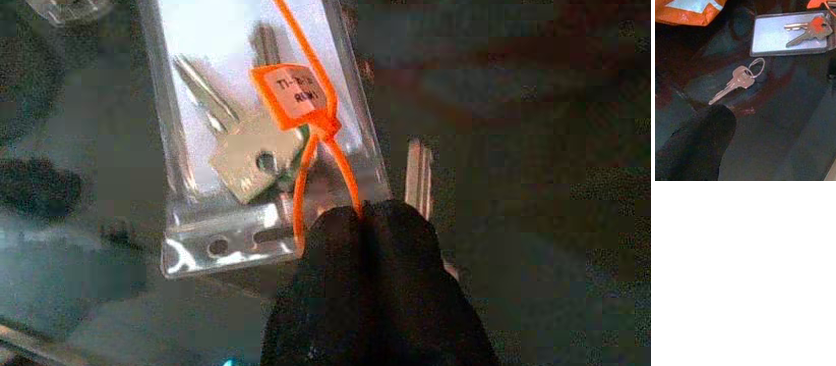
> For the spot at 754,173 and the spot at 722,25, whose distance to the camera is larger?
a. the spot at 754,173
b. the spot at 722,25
b
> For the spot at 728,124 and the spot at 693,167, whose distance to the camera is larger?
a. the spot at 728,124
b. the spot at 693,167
a
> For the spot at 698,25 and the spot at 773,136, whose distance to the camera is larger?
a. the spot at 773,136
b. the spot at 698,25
b
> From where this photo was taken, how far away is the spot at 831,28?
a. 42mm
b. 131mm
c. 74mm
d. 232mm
d
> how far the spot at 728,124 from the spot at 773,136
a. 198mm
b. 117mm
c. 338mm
b
